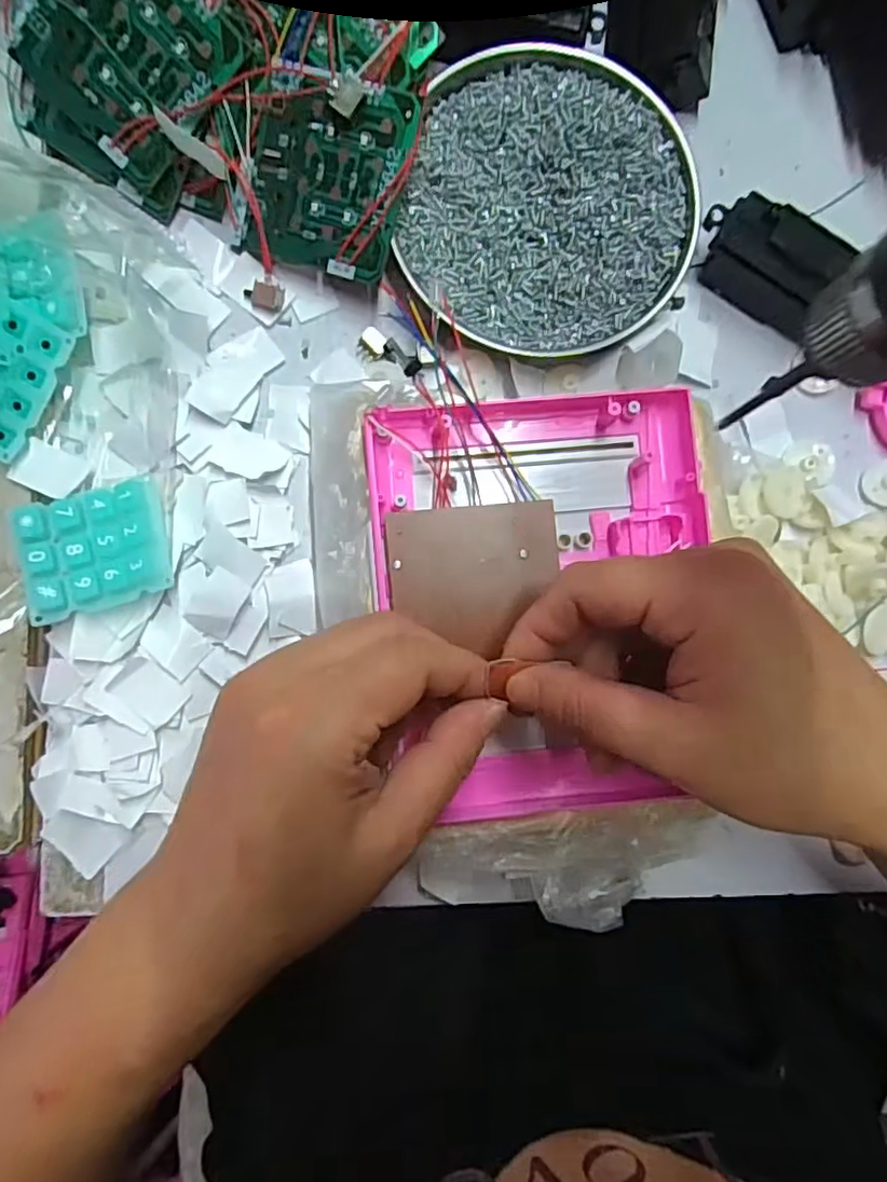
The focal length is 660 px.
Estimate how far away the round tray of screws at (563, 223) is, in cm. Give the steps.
Edges: (549, 42), (549, 363)
Actual size: about 14.3 cm
Size in pixels = 363 - 42 = 321 px
Depth = focal length * actual size / size in pixels = 660 * 14.3 / 321 = 29.4 cm
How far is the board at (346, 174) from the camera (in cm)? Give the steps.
Edges: (376, 93), (376, 286)
Actual size: about 8.1 cm
Size in pixels = 286 - 93 = 193 px
Depth = focal length * actual size / size in pixels = 660 * 8.1 / 193 = 27.7 cm
